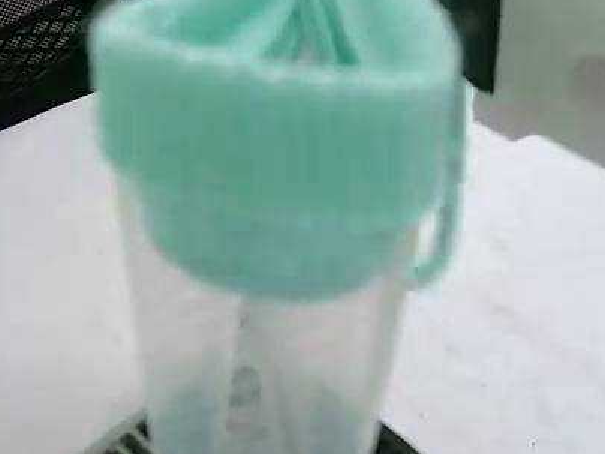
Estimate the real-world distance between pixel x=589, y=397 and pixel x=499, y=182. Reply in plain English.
That's roughly 0.122 m.
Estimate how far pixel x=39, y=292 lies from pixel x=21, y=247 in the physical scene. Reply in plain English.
About 0.033 m.
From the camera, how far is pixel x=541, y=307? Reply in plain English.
It's 0.291 m away.
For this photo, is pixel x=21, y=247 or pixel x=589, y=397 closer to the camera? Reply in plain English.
Pixel x=589, y=397 is closer.
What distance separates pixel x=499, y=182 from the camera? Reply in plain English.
Close to 0.346 m.
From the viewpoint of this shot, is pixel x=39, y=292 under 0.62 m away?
Yes
